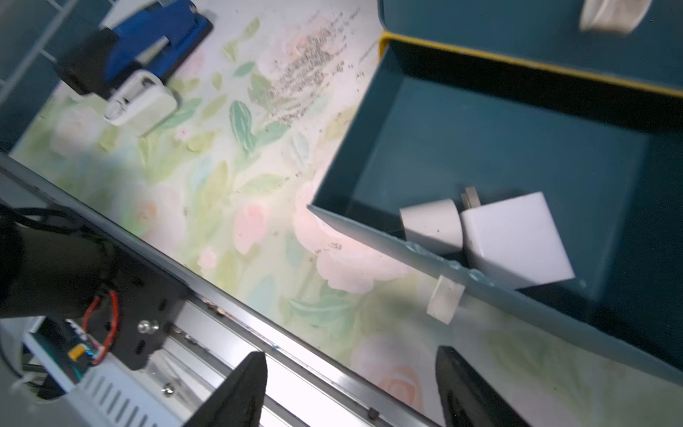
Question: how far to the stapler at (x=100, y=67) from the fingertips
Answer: 341 millimetres

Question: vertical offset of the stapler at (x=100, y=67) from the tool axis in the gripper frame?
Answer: up by 108 millimetres

